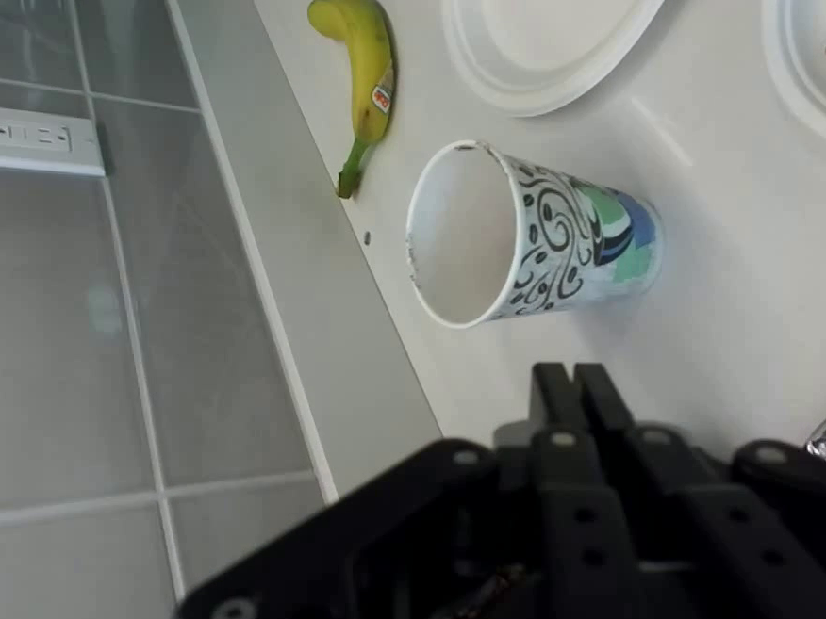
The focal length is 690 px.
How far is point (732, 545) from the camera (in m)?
0.090
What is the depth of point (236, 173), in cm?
60.8
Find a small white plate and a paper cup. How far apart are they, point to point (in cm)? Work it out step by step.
Small white plate: at (534, 48), depth ≈ 43.3 cm
Paper cup: at (534, 241), depth ≈ 29.1 cm
Difference across the image ≈ 14.3 cm
Depth difference = 43.3 - 29.1 = 14.2 cm
Total distance = √(difference across the image² + depth difference²) = √(14.3² + 14.2²) = 20.2 cm
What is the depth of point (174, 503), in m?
0.406
